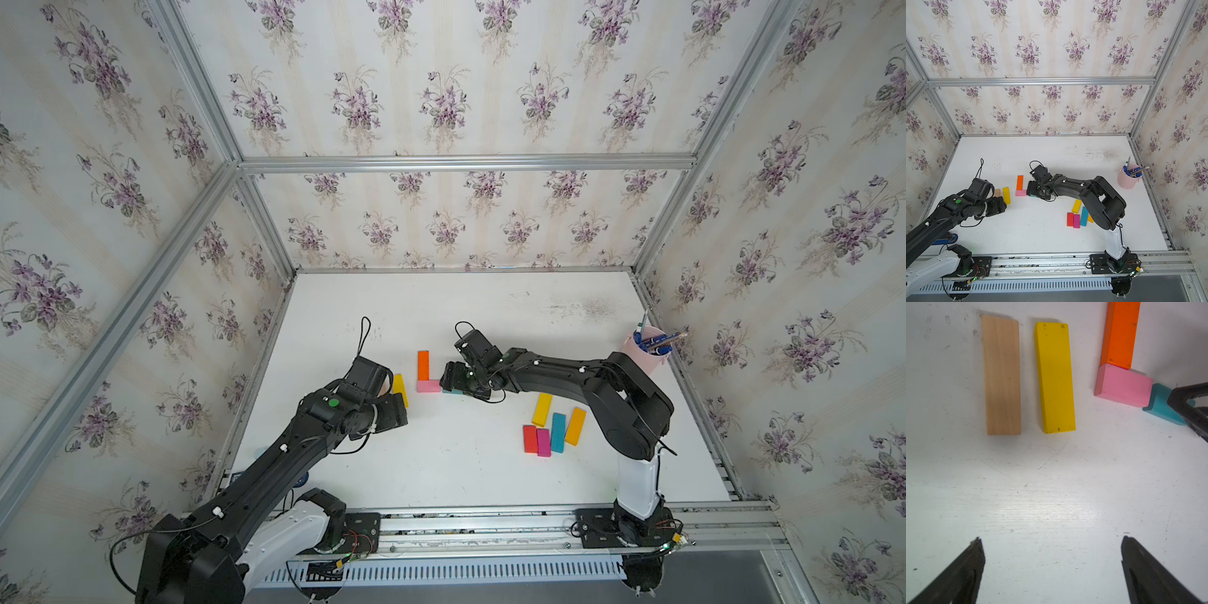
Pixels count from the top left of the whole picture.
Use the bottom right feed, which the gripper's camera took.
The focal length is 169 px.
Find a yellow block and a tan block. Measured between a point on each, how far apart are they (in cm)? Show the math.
Yellow block: pixel (1054, 377), depth ≈ 15.3 cm
Tan block: pixel (1002, 375), depth ≈ 14.3 cm
Offset across the image ≈ 4.4 cm
Depth offset = 15.3 - 14.3 = 1.0 cm
Straight-line distance = sqrt(offset across the image^2 + depth offset^2) = sqrt(4.4^2 + 1.0^2) = 4.5 cm
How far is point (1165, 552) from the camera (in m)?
0.23
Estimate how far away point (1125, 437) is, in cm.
19.2
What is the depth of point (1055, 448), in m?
0.17
